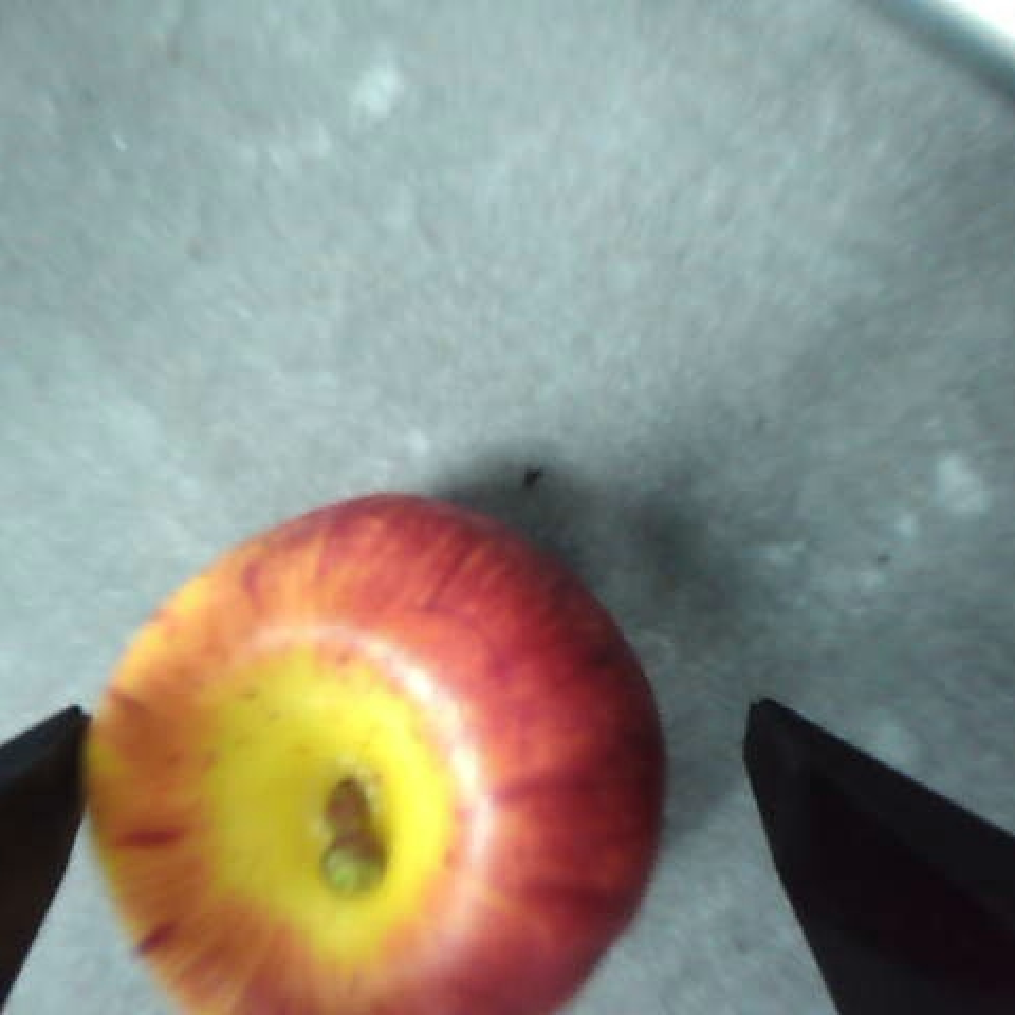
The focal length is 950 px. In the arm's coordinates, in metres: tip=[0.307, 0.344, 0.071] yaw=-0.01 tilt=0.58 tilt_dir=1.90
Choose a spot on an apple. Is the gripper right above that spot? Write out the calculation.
Apple: pixel (379, 787)
Going straight down, the gripper lands at: (428, 733)
Gap right in the picture ≈ -0.001 m
Gap up in the picture ≈ -0.005 m
Picture right, in the arm's axes = (cos(yaw), sin(yaw)) = (cos(-0.01), sin(-0.01)) = (1.000, -0.010)
Picture up, in the arm's axes = (-sin(yaw), cos(yaw)) = (0.010, 1.000)
Move = gap right · picture right + gap up · picture up = -0.001 · (1.000, -0.010) + (-0.005) · (0.010, 1.000) = (-0.001, -0.005) m
Goal = tip + move = (0.307, 0.344) + (-0.001, -0.005) = (0.306, 0.339) m
Distance to move = √((-0.001)² + (-0.005)²) = 0.005 m
Lined up (within 0.02 m)? 0.005 < 0.02, so yes
